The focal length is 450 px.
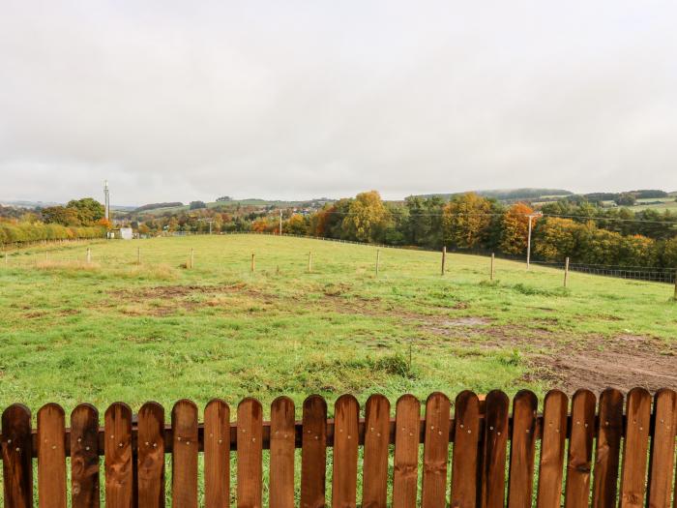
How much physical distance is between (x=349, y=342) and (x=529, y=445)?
7038 millimetres

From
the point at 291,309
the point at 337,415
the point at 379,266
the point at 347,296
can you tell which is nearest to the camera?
the point at 337,415

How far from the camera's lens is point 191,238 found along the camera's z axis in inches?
2844

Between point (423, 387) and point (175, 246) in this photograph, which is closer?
point (423, 387)

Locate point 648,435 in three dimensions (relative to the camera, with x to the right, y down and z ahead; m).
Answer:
(1.84, 1.08, 2.67)

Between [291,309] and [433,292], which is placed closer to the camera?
[291,309]

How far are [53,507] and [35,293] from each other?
16.2m

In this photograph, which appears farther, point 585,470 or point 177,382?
point 177,382

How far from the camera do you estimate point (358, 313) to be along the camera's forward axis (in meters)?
13.1

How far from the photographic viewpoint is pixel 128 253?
45.5m

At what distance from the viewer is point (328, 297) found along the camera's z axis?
16.6 metres

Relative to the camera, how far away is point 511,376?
706 cm

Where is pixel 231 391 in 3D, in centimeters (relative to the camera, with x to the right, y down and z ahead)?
(-147, 189, 619)

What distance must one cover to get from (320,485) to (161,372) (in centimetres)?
525

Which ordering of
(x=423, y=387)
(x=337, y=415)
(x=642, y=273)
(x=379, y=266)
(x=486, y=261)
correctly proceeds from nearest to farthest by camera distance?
(x=337, y=415) → (x=423, y=387) → (x=379, y=266) → (x=486, y=261) → (x=642, y=273)

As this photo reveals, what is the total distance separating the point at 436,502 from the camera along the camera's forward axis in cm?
260

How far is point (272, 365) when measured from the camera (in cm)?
744

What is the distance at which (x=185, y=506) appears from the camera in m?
2.50

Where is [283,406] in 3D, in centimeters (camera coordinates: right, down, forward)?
(-29, 82, 240)

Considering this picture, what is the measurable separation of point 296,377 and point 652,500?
15.7 feet

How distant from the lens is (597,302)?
16.4 m

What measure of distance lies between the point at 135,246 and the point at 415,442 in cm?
6091

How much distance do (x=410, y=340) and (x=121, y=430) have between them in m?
8.13
